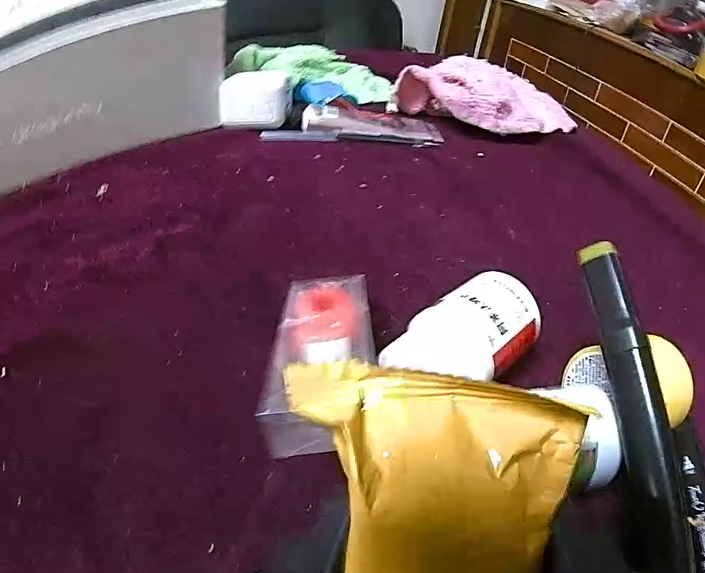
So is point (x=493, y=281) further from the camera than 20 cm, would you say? No
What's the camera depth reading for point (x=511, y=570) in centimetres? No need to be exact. 8 cm
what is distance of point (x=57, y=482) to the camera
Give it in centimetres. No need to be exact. 13 cm
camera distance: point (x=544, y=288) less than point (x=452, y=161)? Yes
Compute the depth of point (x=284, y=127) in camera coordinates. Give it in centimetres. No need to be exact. 32 cm
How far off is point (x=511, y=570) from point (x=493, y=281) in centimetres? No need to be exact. 10 cm
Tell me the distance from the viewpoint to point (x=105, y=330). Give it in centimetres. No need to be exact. 18 cm
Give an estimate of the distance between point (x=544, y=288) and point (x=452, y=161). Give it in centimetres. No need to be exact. 13 cm
